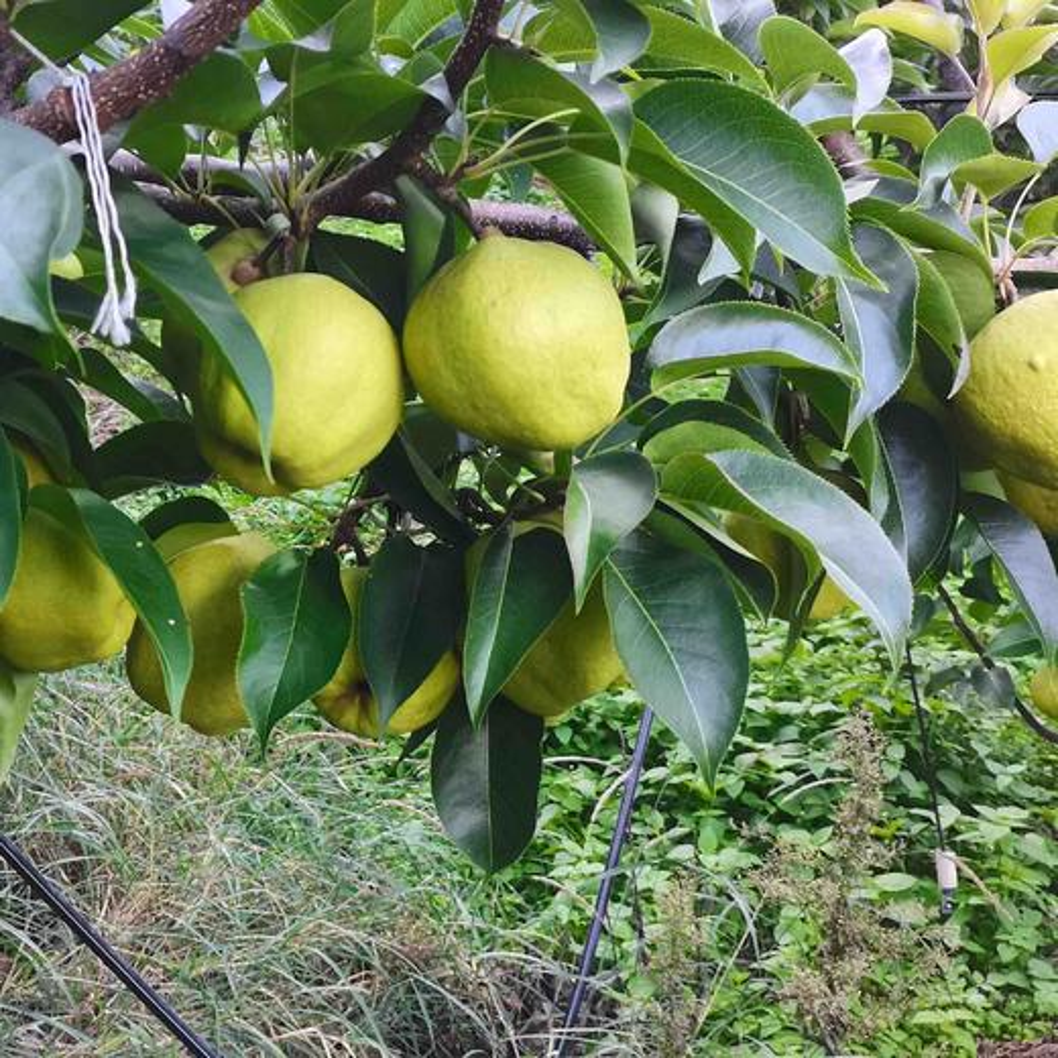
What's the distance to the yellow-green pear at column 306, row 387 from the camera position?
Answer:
About 838 mm.
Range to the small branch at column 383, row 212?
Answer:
About 1065 mm.
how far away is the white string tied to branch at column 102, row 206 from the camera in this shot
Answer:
About 714 mm.
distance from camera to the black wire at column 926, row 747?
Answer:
About 2121 mm.
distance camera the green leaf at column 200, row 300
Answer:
About 770 mm.
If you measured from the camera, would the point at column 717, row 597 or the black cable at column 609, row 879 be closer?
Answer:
The point at column 717, row 597.
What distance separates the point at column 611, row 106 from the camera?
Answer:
About 838 mm.
